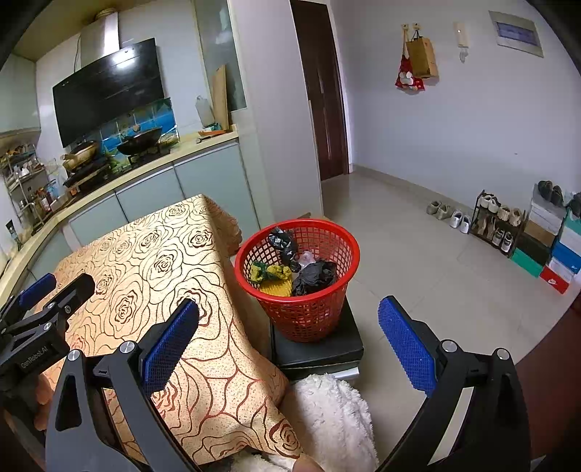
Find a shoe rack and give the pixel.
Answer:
[498,222]

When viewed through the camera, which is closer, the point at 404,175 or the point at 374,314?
the point at 374,314

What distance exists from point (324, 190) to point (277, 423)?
2.096 metres

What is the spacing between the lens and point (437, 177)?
61.30 inches

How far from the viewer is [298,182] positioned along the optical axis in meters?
1.159

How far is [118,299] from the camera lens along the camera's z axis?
32.0cm

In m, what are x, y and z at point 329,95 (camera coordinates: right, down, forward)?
(0.407, -1.440, 1.898)

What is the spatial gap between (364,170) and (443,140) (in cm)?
104.7

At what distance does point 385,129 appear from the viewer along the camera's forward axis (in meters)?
1.797

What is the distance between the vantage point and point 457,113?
1099 mm

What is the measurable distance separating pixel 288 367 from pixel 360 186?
6.615 feet

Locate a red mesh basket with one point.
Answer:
[329,241]

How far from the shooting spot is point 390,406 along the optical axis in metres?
0.589

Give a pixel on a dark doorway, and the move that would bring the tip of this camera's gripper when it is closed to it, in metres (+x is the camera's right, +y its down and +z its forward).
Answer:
(321, 94), offset (0.326, -1.455, 1.737)

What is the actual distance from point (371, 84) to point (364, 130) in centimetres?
51.7

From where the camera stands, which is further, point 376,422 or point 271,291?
point 376,422

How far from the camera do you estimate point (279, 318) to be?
1.149 feet

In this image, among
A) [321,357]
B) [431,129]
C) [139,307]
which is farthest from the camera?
[431,129]

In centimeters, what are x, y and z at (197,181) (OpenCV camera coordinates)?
(-50.3, -31.6, 113.7)

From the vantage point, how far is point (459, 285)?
37.56 inches

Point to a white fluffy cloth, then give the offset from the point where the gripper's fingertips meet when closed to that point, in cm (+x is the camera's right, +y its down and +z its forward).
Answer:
(327,410), offset (5.5, 21.5, 12.2)

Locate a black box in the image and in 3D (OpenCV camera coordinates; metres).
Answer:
[316,350], at (0.055, 0.222, 0.401)
